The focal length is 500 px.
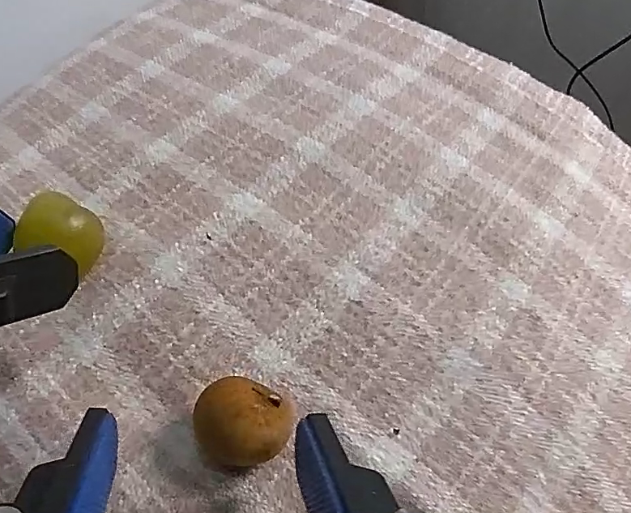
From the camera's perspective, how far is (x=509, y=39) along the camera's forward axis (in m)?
0.482

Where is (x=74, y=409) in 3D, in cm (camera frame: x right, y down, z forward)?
(-7.5, 4.9, 13.9)

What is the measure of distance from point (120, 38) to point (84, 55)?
0.91 inches

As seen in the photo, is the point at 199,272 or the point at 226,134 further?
the point at 226,134

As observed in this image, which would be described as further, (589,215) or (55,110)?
(55,110)

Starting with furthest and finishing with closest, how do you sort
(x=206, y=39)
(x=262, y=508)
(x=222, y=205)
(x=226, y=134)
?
(x=206, y=39) > (x=226, y=134) > (x=222, y=205) > (x=262, y=508)

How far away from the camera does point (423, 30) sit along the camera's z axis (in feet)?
0.867

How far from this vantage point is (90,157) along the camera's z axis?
0.661ft

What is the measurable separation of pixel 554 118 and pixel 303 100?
0.130 m

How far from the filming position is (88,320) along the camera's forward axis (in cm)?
15.8

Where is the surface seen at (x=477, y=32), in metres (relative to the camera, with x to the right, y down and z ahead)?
(0.195, -0.251, 0.508)

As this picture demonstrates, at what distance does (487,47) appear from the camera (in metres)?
0.510

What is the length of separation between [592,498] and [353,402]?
0.092m

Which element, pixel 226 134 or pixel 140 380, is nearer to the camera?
pixel 140 380

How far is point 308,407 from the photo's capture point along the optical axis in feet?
0.487

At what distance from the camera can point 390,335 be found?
16.3 cm

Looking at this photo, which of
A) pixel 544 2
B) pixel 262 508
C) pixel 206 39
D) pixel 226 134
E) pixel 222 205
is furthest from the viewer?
pixel 544 2

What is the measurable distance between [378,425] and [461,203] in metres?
0.095

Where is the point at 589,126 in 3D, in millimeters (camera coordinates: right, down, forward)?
(150, -70, 232)

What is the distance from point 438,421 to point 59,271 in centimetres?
12.2

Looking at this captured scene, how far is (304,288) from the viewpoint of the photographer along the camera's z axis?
0.560ft

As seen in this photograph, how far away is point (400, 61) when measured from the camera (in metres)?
0.245

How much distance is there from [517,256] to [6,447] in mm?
194
